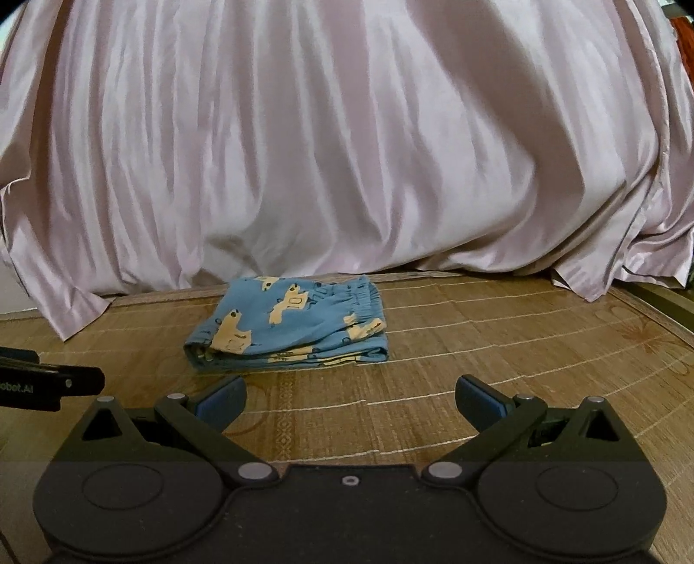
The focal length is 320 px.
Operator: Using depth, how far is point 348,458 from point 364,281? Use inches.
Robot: 9.1 inches.
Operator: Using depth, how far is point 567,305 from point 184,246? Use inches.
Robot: 25.7 inches.
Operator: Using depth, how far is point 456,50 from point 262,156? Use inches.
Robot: 14.2 inches.
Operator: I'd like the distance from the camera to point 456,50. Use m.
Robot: 0.388 meters.
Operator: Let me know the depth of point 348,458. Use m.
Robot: 0.205 meters.
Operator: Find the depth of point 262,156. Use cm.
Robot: 44.0 centimeters.
